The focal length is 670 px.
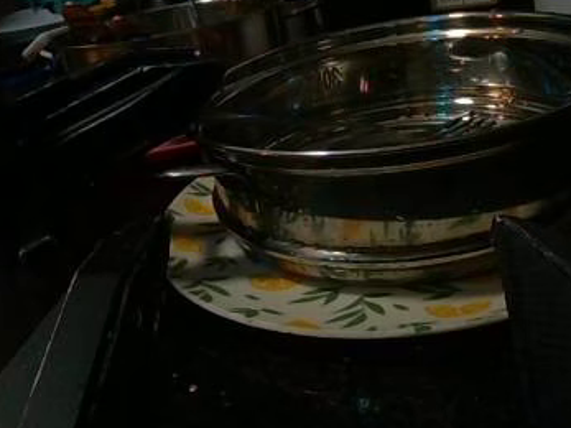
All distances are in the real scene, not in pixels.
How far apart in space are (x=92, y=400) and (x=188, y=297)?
0.156 metres

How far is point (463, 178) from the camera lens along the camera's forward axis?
0.193 meters

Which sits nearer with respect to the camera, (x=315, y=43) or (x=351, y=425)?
(x=351, y=425)

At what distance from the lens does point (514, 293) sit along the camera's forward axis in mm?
102

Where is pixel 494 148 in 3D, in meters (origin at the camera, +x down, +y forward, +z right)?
(-0.018, 0.188, 0.059)

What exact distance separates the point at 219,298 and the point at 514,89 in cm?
15.9

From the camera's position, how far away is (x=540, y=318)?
0.094 metres

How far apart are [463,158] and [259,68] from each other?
13.5 centimetres

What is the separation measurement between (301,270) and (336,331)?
0.035 metres

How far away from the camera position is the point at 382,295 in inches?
8.30

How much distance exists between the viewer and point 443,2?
629mm

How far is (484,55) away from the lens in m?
0.296

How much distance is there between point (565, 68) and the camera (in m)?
0.264

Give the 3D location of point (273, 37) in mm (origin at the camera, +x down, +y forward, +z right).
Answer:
(-123, 457, -8)

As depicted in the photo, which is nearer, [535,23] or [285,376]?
[285,376]

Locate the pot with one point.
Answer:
[410,130]

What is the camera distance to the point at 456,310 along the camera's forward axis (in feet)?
0.644

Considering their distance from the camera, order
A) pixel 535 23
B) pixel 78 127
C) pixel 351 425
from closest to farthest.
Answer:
pixel 351 425, pixel 78 127, pixel 535 23
